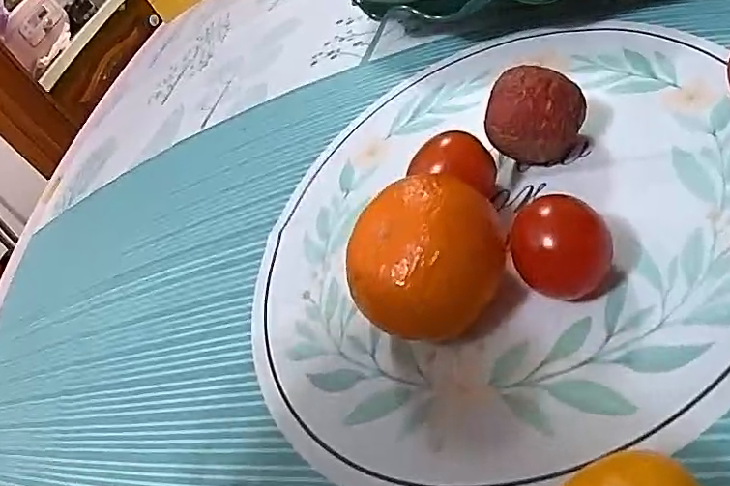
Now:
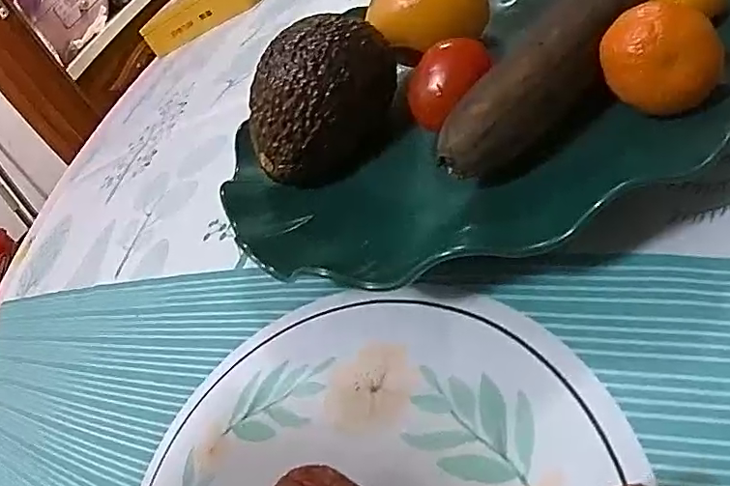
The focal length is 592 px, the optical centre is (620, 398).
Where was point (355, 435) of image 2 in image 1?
hidden
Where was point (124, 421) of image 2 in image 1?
[252, 187]
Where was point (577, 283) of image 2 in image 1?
[674, 7]
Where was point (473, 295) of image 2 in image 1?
[598, 22]
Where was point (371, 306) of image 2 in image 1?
[514, 42]
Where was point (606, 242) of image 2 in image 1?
out of view
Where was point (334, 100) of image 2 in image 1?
out of view
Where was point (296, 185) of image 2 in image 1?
out of view
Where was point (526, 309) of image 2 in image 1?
[643, 21]
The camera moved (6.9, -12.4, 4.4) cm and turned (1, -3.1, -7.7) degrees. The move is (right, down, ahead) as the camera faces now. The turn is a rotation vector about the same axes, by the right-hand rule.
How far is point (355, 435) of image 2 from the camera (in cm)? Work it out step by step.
Same point in image 1: hidden, so can't triangulate
Estimated depth ≈ 16.1 cm
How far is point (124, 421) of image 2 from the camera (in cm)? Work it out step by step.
Same point in image 1: (252, 187)
Lens distortion: too large to triangulate
Estimated depth ≈ 18.8 cm
